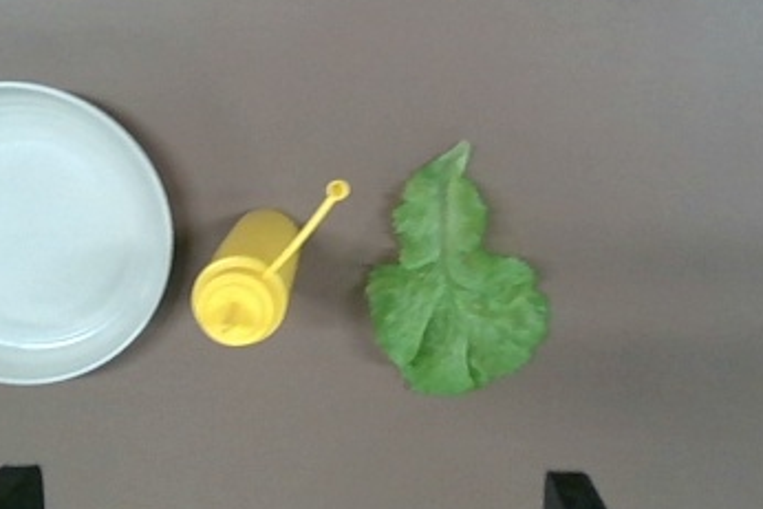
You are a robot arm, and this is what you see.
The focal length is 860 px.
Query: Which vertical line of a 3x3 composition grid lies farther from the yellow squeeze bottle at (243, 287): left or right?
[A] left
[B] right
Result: [B] right
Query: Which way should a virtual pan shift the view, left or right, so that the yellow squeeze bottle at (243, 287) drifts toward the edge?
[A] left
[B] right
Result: [B] right
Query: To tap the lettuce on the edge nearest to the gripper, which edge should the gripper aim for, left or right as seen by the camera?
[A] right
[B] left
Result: [B] left
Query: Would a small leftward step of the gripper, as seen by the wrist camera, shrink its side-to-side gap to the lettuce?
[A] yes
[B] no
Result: [B] no
